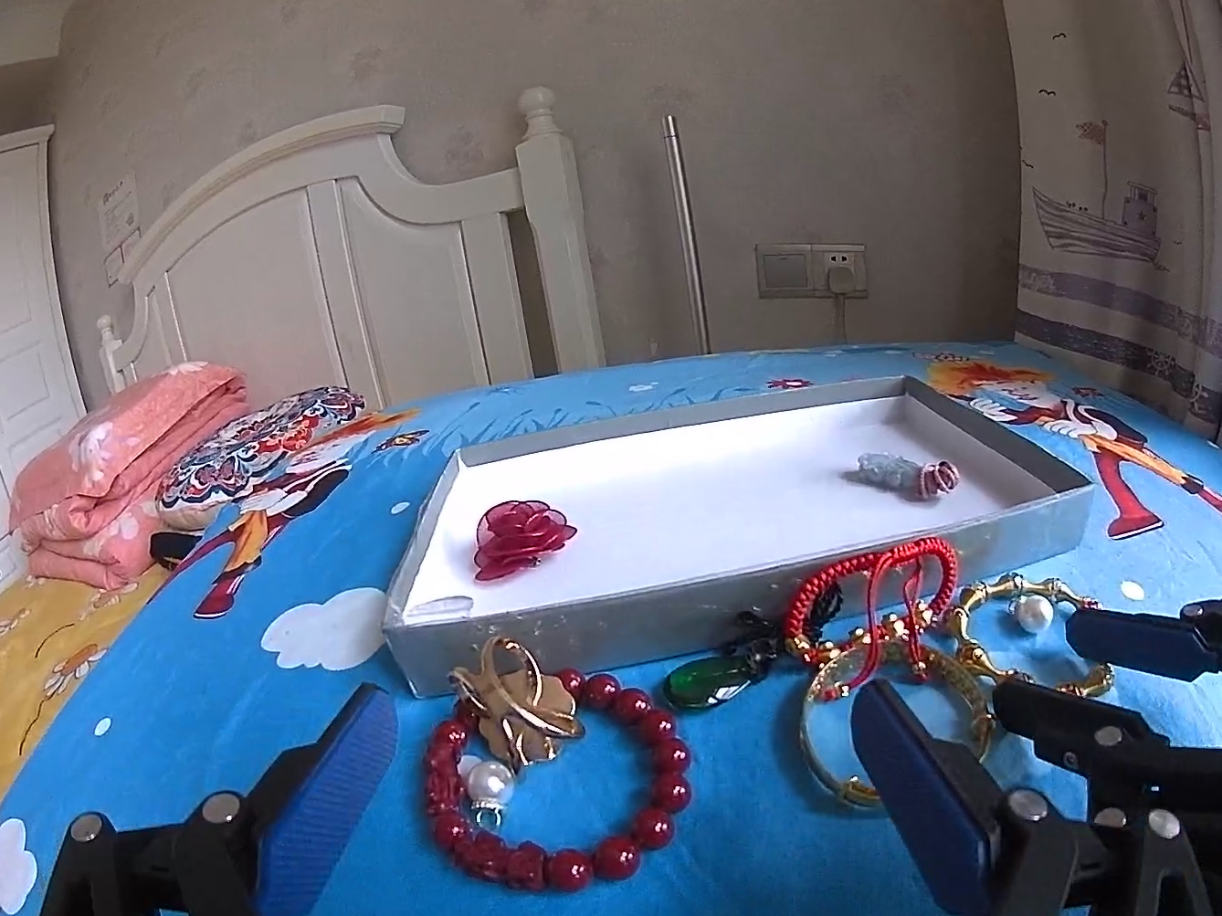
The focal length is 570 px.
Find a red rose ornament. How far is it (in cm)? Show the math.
Pixel: (522, 540)
Edge pixels: (475, 550), (566, 519)
Apparent size = √((566 − 475)² + (550 − 519)²) = 96 px
Actual size ≈ 4.3 cm
Depth = focal length × actual size ÷ apparent size = 570 × 4.3 ÷ 96 = 25.5 cm
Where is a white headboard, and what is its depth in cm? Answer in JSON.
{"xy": [335, 279], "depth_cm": 89.5}
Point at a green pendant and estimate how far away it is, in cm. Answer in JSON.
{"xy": [710, 686], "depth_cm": 17.1}
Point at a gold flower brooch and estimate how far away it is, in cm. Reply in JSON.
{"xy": [518, 709], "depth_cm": 15.1}
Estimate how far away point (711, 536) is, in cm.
25.2
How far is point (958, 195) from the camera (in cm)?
65.8
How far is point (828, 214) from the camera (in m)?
0.733
